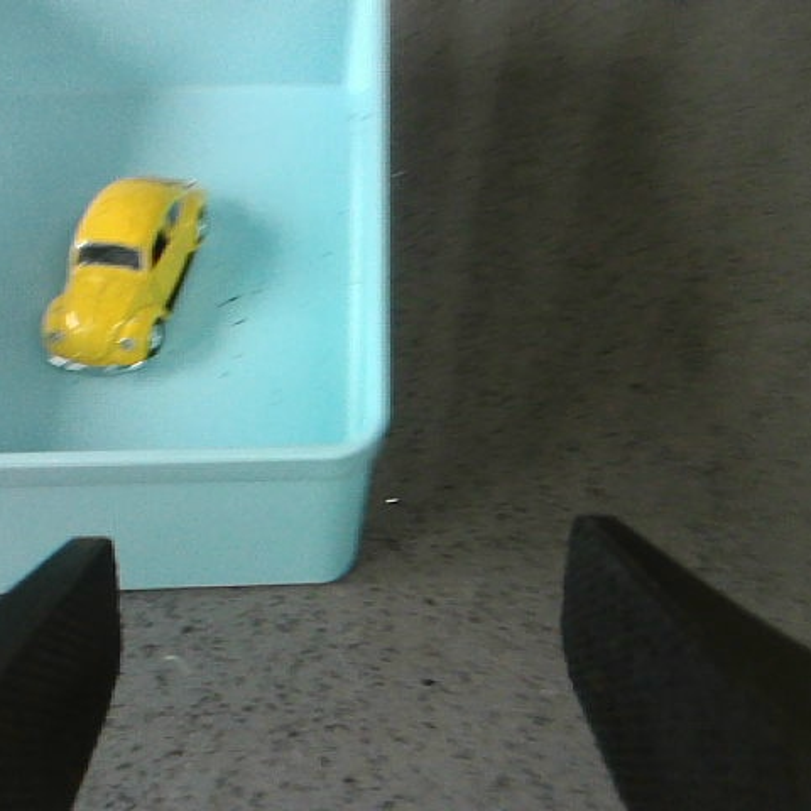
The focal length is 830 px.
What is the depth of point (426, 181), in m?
0.440
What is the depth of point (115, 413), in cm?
34.8
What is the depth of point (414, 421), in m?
0.346
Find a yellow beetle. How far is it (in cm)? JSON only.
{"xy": [122, 269], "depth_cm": 34.7}
